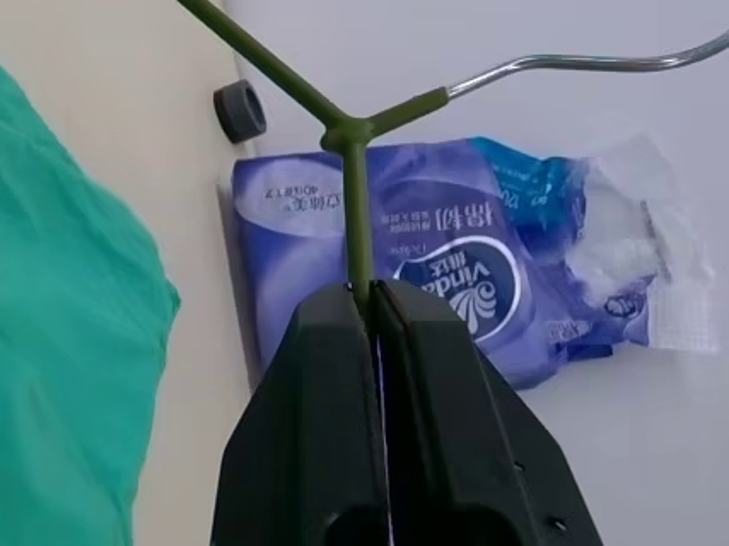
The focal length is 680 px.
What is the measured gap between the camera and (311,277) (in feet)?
1.989

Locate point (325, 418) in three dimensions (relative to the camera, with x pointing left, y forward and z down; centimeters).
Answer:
(0.4, 6.7, 1.4)

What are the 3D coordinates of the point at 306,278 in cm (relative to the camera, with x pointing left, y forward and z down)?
(5.2, 60.5, 0.5)

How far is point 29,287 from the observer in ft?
1.006

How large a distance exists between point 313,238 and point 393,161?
116mm

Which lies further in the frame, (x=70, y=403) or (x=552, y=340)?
(x=552, y=340)

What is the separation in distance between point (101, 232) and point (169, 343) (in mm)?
99

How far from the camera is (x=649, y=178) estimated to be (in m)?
0.726

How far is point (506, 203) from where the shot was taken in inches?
27.32

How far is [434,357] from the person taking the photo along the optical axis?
0.076 metres

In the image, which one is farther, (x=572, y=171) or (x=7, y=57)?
(x=572, y=171)

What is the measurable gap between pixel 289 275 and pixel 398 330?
1.724 ft

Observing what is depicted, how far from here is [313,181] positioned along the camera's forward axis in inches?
25.13

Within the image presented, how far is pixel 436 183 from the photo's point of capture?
2.185ft

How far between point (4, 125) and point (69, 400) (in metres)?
0.140

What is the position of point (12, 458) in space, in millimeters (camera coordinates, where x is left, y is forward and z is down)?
(135, 251, 71)

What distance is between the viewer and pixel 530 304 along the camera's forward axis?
25.76 inches

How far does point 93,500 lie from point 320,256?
0.346 meters

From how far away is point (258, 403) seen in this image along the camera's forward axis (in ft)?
0.239

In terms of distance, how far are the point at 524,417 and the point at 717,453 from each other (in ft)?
2.289

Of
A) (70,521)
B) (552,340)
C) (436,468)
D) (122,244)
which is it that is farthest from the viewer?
(552,340)

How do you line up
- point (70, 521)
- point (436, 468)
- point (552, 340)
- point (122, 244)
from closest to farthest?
point (436, 468)
point (70, 521)
point (122, 244)
point (552, 340)

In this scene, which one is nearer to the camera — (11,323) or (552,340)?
(11,323)
